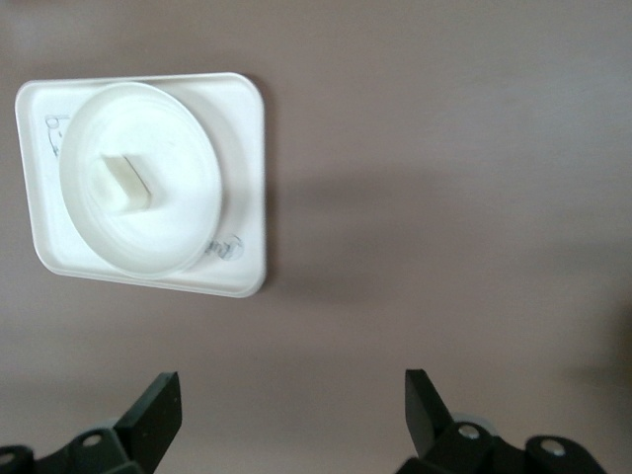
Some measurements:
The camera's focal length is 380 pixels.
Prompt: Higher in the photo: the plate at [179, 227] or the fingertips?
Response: The plate at [179, 227].

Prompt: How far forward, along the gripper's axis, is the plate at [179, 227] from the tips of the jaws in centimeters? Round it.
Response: Approximately 25 centimeters.

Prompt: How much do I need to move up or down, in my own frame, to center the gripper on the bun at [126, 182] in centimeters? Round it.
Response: 9 centimeters up.

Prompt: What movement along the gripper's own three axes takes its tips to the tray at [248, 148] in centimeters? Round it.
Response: 5 centimeters left, 12 centimeters up, 22 centimeters forward.

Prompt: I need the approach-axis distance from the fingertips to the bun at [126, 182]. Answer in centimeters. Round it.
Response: Approximately 25 centimeters.

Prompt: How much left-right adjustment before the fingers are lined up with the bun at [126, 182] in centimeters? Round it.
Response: 19 centimeters left.

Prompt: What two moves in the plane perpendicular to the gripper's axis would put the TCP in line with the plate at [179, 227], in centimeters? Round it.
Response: 13 centimeters left, 4 centimeters up.

